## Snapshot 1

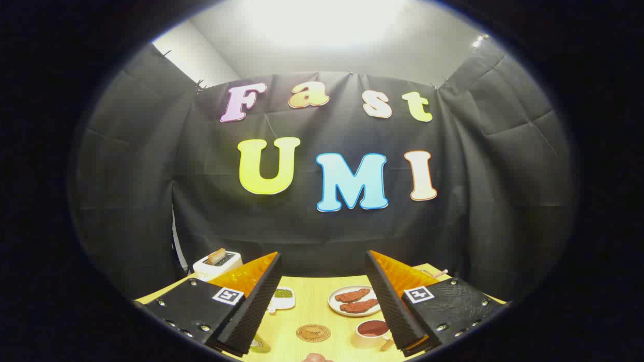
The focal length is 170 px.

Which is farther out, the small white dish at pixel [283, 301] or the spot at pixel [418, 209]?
Farther: the spot at pixel [418, 209]
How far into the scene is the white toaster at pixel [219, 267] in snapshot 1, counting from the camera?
0.408 m.
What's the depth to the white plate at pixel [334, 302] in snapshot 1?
Depth: 0.430 m.
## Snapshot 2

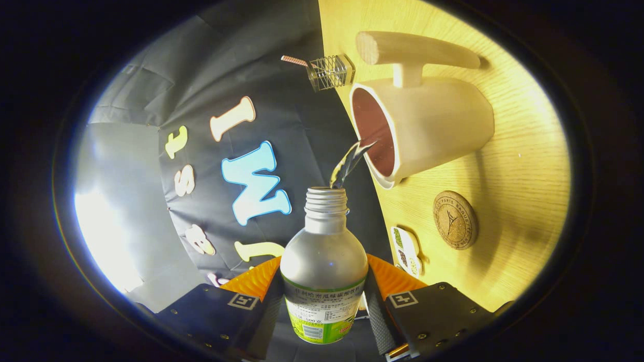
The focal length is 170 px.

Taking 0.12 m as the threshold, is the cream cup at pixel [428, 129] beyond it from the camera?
No
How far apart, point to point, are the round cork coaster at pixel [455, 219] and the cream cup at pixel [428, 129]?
Close to 0.163 m.
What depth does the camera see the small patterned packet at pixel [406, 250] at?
About 0.319 m from the camera.
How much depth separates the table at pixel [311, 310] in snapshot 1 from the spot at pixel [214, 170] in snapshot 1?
The gap is 0.357 m.
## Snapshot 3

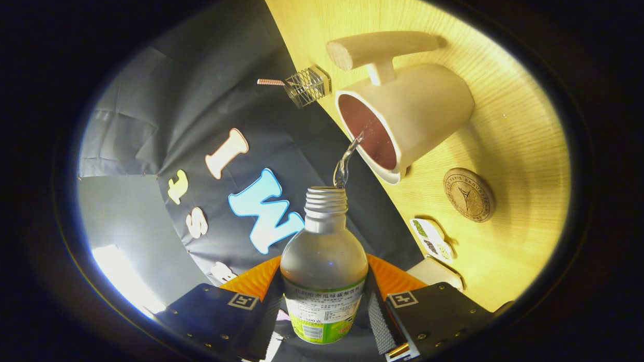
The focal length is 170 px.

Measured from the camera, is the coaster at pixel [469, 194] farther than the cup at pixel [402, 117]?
Yes
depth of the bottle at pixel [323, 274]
I'd say 0.087 m.
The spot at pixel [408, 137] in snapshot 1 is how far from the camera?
Depth: 0.802 m.
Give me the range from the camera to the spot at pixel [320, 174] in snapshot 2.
It's roughly 0.634 m from the lens.
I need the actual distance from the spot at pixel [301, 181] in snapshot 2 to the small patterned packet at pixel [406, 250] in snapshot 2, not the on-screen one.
It comes to 0.459 m.
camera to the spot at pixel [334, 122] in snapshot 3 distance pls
The spot at pixel [334, 122] in snapshot 3 sits about 0.642 m away.
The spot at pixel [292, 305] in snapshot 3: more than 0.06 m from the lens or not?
Yes
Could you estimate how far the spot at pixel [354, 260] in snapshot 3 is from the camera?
The depth is 0.096 m.
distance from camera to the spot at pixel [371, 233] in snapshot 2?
Maybe 0.627 m.
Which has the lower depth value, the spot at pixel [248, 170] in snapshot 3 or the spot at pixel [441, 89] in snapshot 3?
Looks like the spot at pixel [441, 89] in snapshot 3.
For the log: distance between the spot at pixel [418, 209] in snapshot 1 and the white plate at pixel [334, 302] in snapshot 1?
Approximately 0.621 m.
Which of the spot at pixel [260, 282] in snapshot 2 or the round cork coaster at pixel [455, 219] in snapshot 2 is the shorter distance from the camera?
The spot at pixel [260, 282] in snapshot 2 is in front.
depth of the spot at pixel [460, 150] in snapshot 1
Roughly 0.757 m from the viewpoint.
